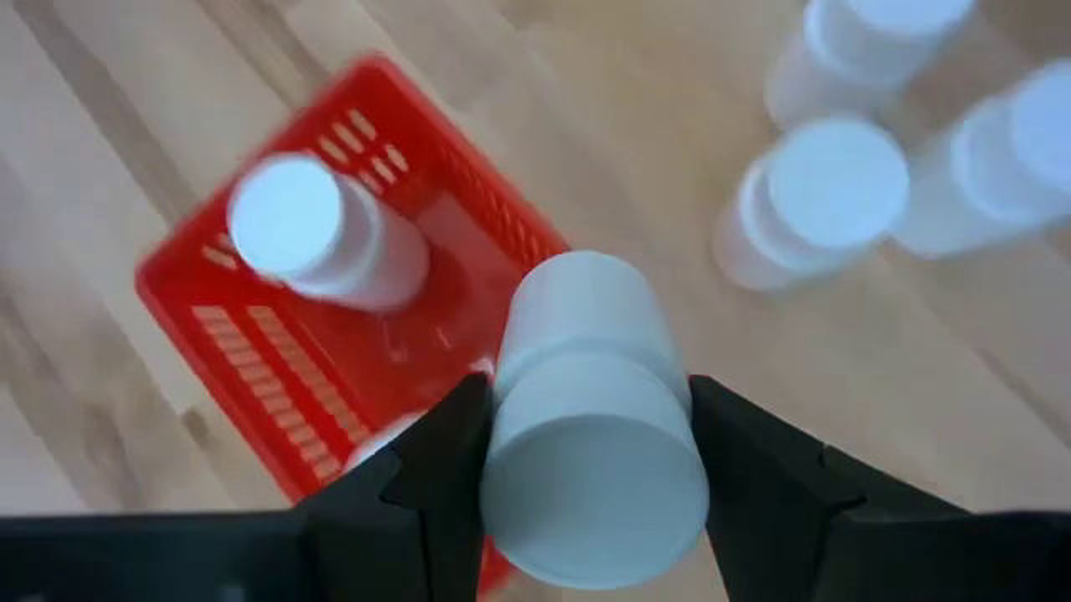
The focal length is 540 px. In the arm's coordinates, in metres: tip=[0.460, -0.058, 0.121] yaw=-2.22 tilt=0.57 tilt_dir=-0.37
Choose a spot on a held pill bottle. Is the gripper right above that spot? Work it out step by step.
Held pill bottle: at (589, 438)
Going straight down, the gripper lands at: (590, 399)
Offset right in the picture ~ 0.003 m
Offset up in the picture ~ -0.006 m
Picture right, in the arm's axes = (cos(yaw), sin(yaw)) = (cos(-2.22), sin(-2.22)) = (-0.605, -0.797)
Picture up, in the arm's axes = (-sin(yaw), cos(yaw)) = (0.797, -0.605)
Move = offset right * picture right + offset up * picture up = 0.003 * (-0.605, -0.797) + (-0.006) * (0.797, -0.605) = (-0.007, 0.001) m
Goal = tip + move = (0.460, -0.058) + (-0.007, 0.001) = (0.453, -0.057) m
Length of the move = sqrt((-0.007)**2 + 0.001**2) = 0.007 m
Lined up (within 0.02 m)? 0.007 < 0.02, so yes
